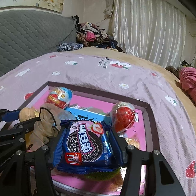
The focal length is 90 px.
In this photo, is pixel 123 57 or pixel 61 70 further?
pixel 123 57

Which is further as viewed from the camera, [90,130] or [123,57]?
[123,57]

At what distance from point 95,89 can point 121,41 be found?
222.1 centimetres

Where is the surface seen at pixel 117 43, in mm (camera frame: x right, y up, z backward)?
(510, 1332, -1958)

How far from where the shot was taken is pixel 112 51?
46.31 inches

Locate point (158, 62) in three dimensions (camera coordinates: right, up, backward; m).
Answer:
(1.678, 0.996, -2.042)

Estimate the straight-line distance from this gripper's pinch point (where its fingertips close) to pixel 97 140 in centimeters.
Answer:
3.9

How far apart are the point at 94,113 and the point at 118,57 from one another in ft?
2.678

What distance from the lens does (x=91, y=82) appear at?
1.020ft

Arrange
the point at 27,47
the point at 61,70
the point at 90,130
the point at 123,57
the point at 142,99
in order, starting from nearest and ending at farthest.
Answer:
the point at 90,130, the point at 142,99, the point at 61,70, the point at 27,47, the point at 123,57

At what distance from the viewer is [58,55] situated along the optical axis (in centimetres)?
61.1

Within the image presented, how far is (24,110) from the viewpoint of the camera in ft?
0.424

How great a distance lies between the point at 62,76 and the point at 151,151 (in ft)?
1.197

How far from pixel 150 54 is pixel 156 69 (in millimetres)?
1642

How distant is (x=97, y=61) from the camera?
534 millimetres

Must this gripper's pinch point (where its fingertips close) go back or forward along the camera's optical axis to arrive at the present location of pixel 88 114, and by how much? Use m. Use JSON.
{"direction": "forward", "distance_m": 0.084}

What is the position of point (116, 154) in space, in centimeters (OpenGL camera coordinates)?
(1.8, -5.0, -7.2)

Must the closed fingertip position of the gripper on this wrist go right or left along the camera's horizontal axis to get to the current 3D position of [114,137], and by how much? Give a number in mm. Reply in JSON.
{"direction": "right", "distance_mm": 30}

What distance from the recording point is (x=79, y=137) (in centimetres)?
9.1

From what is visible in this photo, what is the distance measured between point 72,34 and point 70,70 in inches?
49.55

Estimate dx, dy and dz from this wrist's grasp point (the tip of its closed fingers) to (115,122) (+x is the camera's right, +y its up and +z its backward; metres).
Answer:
(0.045, 0.003, -0.041)

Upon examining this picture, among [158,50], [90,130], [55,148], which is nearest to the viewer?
[55,148]

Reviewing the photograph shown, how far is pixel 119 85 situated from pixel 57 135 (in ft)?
0.921

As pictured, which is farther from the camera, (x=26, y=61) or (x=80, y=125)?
(x=26, y=61)

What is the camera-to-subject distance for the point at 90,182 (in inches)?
3.82

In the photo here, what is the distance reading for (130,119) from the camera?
0.157 m

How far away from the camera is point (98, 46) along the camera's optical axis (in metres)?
1.460
